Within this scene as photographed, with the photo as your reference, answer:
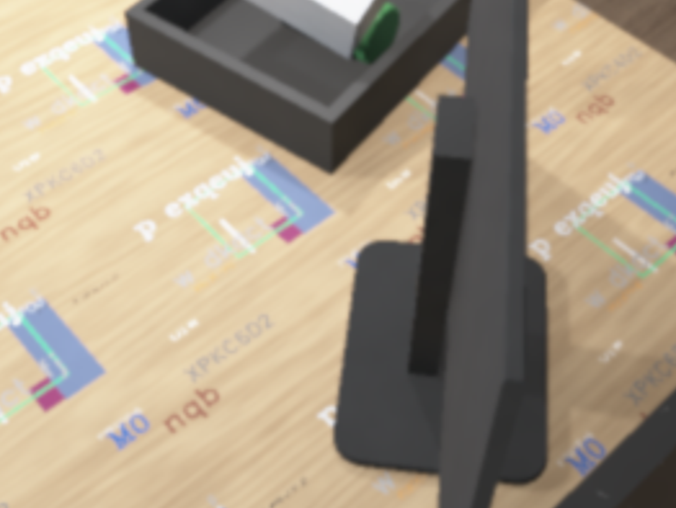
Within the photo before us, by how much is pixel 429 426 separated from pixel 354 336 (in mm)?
102

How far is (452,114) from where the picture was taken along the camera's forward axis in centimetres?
69.4

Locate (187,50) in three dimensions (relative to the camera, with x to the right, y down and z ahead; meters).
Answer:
(-0.148, -0.200, 1.034)

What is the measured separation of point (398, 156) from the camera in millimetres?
1045

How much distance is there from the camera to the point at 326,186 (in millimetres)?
1021

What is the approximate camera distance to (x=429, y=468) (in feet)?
2.758

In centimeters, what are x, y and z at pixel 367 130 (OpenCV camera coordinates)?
(2.9, -12.3, 104.8)

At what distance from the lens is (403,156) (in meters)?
1.046

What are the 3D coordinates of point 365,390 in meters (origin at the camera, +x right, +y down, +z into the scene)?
(0.022, 0.110, 0.880)

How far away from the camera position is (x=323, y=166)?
1025 mm

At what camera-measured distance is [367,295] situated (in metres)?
0.935

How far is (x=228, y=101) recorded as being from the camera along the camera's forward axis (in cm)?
105.1

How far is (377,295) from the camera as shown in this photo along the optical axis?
3.069ft
